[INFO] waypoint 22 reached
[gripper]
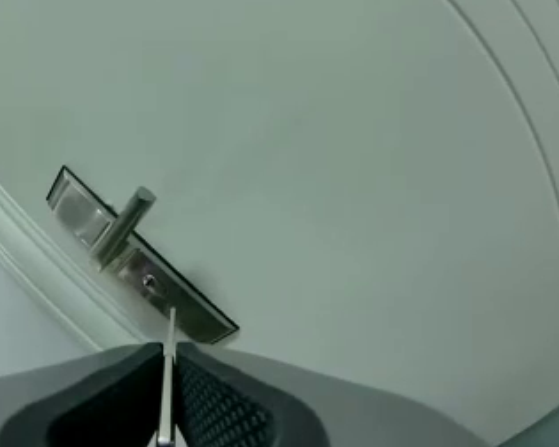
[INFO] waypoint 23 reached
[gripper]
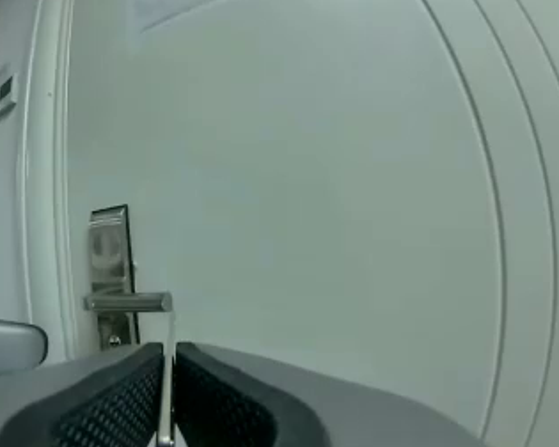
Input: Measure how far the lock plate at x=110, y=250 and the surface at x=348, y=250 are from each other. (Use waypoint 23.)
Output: 29.7 cm
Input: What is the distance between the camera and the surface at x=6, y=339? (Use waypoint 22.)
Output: 41.2 cm
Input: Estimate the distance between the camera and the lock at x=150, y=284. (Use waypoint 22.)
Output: 32.2 cm
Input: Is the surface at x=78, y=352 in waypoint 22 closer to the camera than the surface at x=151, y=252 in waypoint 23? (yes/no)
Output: no
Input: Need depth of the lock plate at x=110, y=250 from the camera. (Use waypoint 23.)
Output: 31.2 cm
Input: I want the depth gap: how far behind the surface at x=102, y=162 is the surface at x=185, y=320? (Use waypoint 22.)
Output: 7.8 cm
